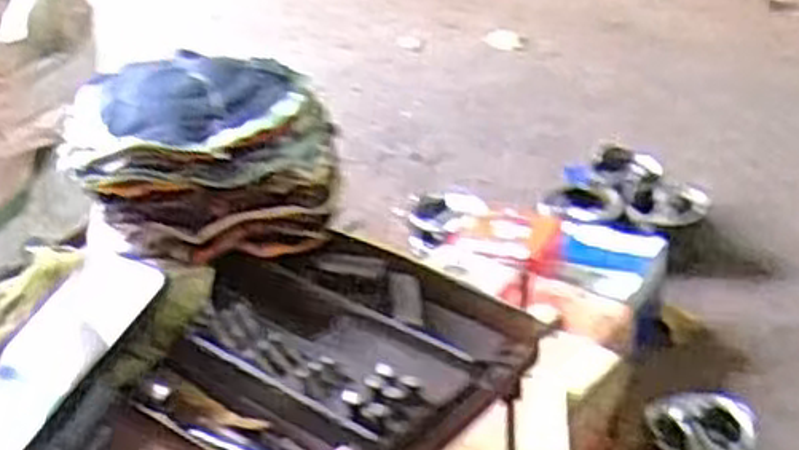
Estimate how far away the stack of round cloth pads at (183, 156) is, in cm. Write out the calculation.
Endpoints: (60, 156), (339, 156)
Actual size ≈ 20.0 cm
Size in pixels = 339 - 60 = 279 px
Focal length ≈ 1080 px
Distance from the camera = focal length * actual size / size in pixels = 1080 * 20.0 / 279 = 77.4 cm
